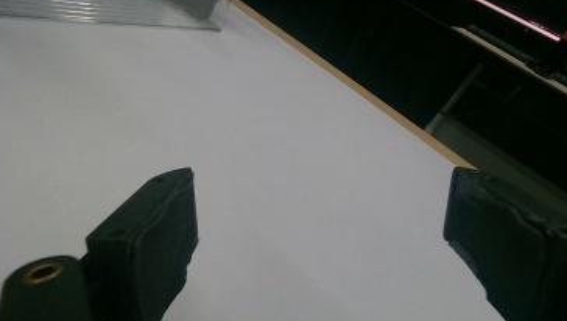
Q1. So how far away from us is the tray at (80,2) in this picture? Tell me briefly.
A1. Around 0.352 metres.

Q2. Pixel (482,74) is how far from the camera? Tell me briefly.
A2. Maybe 1.497 metres.

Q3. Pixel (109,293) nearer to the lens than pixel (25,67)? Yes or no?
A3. yes

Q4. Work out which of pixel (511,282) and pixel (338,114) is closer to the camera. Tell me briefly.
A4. That would be pixel (511,282).

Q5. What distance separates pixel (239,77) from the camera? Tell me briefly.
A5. It's 0.370 metres away.

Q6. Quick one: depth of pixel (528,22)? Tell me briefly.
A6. Its depth is about 1.331 metres.

